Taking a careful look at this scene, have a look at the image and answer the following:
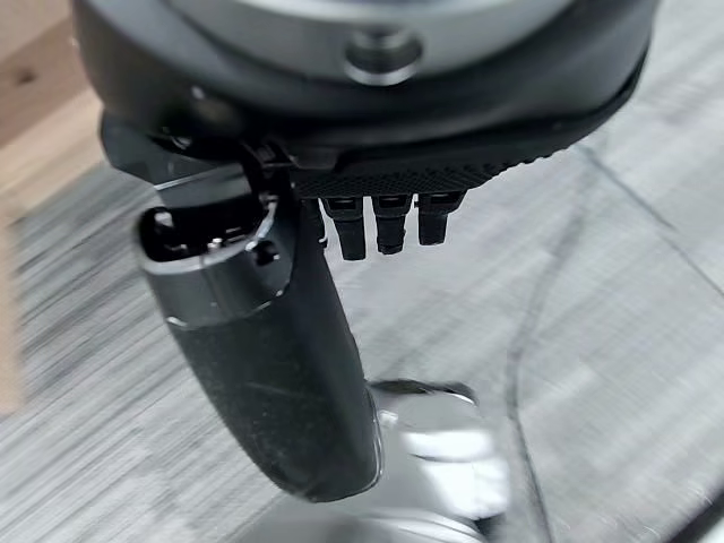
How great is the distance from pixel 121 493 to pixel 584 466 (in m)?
0.712

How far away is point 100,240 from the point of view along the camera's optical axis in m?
0.640

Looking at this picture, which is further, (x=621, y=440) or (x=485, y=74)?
(x=621, y=440)

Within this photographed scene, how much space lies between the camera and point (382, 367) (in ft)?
1.803

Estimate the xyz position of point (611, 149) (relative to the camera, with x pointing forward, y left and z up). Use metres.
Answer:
(0.612, -0.446, 0.239)

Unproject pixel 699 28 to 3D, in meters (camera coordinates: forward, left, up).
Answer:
(0.663, -0.680, 0.513)

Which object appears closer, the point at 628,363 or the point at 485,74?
the point at 485,74

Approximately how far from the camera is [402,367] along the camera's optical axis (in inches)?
21.57

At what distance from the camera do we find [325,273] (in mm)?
72

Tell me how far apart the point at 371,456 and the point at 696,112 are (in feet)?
2.919

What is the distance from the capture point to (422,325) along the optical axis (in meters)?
0.561

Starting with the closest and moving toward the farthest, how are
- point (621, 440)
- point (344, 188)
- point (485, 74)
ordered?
point (485, 74) → point (344, 188) → point (621, 440)

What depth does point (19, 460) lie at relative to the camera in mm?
563

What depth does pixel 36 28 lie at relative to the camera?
67.2cm

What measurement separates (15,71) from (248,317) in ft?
3.283

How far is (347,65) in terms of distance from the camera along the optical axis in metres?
0.044

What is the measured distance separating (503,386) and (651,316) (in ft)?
0.855

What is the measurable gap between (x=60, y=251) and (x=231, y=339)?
800 millimetres

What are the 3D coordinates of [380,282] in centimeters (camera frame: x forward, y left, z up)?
(58.0, -3.1, 0.1)

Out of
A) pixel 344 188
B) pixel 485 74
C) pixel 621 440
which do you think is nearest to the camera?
pixel 485 74

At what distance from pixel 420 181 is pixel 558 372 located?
1.865ft

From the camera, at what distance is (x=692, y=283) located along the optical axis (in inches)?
21.64
